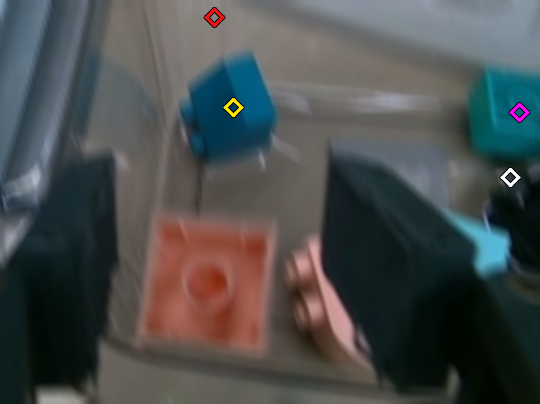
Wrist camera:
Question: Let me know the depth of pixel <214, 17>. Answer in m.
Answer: Approx. 0.27 m.

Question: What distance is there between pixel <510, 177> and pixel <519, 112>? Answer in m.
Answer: Approx. 0.03 m.

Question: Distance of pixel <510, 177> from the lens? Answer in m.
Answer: Approx. 0.26 m.

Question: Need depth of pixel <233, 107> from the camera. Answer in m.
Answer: Approx. 0.21 m.

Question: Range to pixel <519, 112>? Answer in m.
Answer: Approx. 0.24 m.

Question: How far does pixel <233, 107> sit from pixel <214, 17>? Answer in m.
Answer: Approx. 0.08 m.

